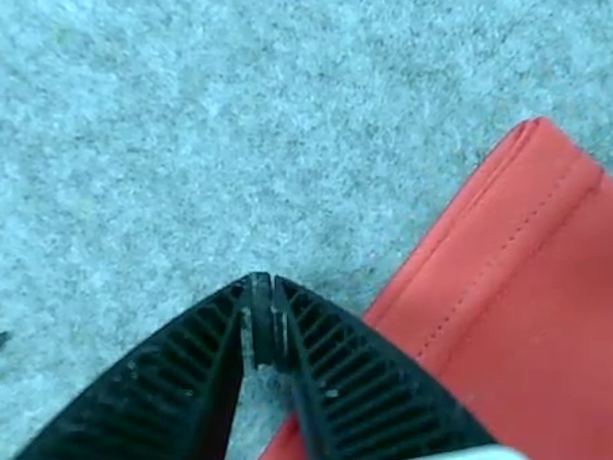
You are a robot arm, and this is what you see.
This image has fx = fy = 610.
How far off is the spot at (53, 439) from the spot at (98, 45) in mm? Return JSON. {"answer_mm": 86}
Tell me the distance from the viewpoint to the spot at (98, 45). Answer in mm. Return JSON. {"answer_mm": 135}
Between the spot at (53, 439) and the spot at (249, 168), which is at greater depth? Return JSON. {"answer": "spot at (249, 168)"}
Camera distance of the spot at (430, 96) in mm? Return JSON. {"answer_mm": 141}
